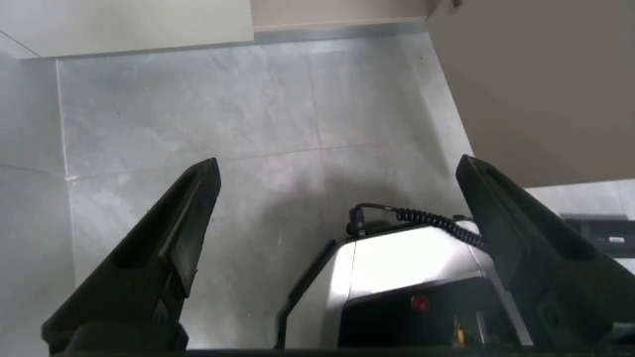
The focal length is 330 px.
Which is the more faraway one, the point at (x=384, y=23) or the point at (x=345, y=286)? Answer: the point at (x=384, y=23)
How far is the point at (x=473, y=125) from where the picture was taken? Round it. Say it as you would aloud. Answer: fifty-nine centimetres
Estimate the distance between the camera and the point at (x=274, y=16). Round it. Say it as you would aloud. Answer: sixty centimetres
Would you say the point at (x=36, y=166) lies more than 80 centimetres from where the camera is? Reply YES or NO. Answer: NO
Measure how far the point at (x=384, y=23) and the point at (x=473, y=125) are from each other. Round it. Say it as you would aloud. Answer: twenty-seven centimetres
